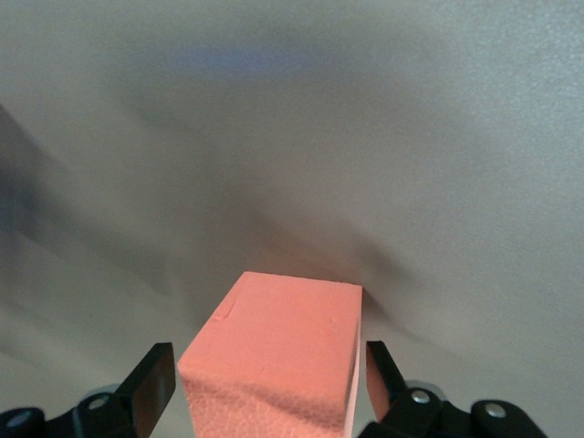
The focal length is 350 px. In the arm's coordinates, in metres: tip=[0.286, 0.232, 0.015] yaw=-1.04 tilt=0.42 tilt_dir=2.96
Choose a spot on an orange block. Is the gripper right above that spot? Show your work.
Orange block: pixel (271, 358)
Spot straight below the gripper: (271, 348)
Error right in the picture ≈ 0.012 m
Error up in the picture ≈ 0.029 m (measured parallel to the ground, though from here the point appears below the landing spot)
Picture right, in the arm's axes = (cos(yaw), sin(yaw)) = (cos(-1.04), sin(-1.04)) = (0.506, -0.862)
Picture up, in the arm's axes = (-sin(yaw), cos(yaw)) = (0.862, 0.506)
Move = error right × picture right + error up × picture up = 0.012 × (0.506, -0.862) + 0.029 × (0.862, 0.506) = (0.031, 0.004) m
Goal = tip + move = (0.286, 0.232) + (0.031, 0.004) = (0.317, 0.236) m
Length of the move = √(0.031² + 0.004²) = 0.031 m
Lined up (within 0.02 m)? 0.031 ≥ 0.02, so no
